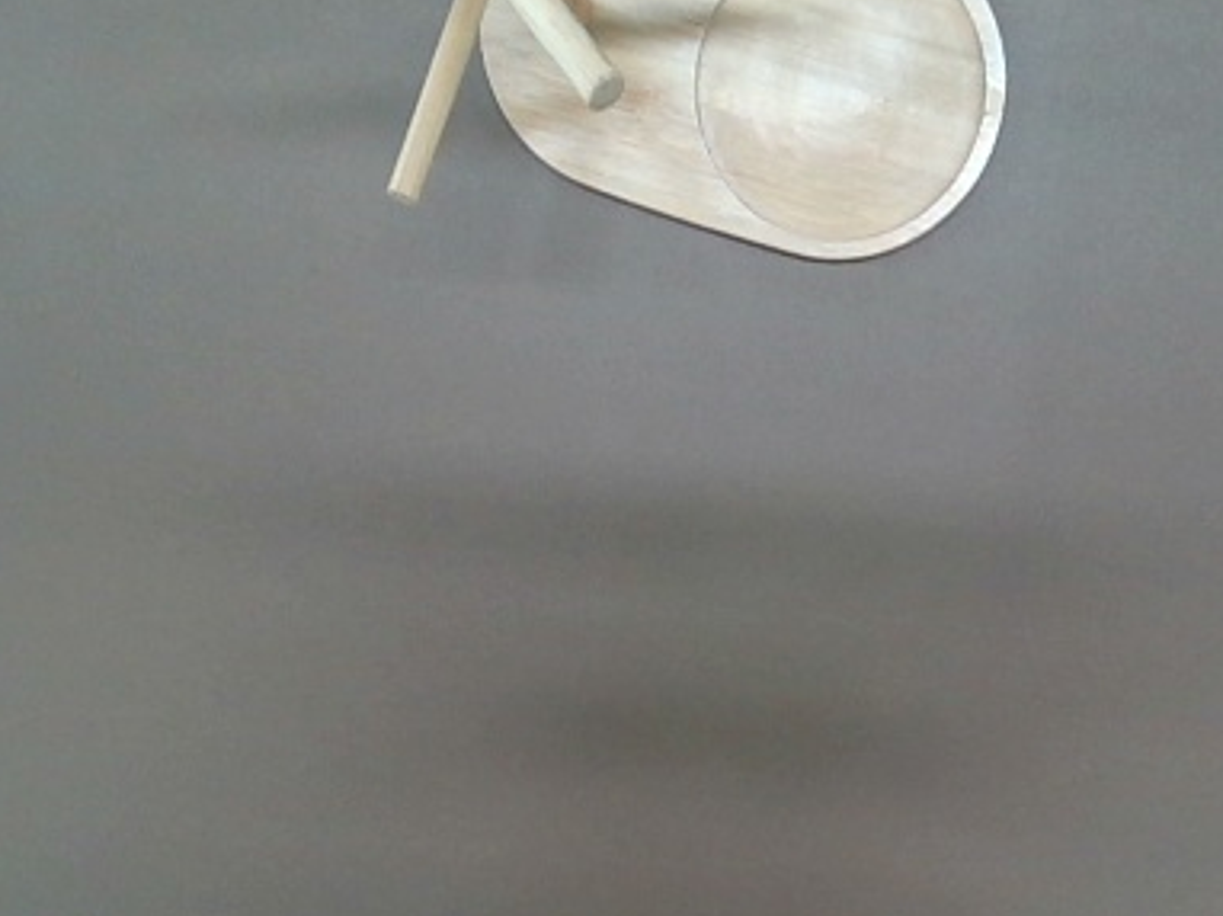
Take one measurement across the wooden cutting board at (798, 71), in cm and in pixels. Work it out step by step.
True size ≈ 17.3 cm
Edges: (594, 11), (996, 130)
Size in the image = √((996 - 594)² + (130 - 11)²) = 419 px
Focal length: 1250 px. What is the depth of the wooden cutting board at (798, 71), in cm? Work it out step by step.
Depth = focal length × true size / size in the image = 1250 × 17.3 / 419 = 51.6 cm
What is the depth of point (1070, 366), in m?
0.54
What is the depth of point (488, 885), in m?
0.62
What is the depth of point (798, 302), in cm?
53.8
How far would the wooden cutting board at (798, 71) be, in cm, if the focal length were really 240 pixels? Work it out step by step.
Depth = focal length × true size / size in the image = 240 × 17.3 / 419 = 9.9 cm
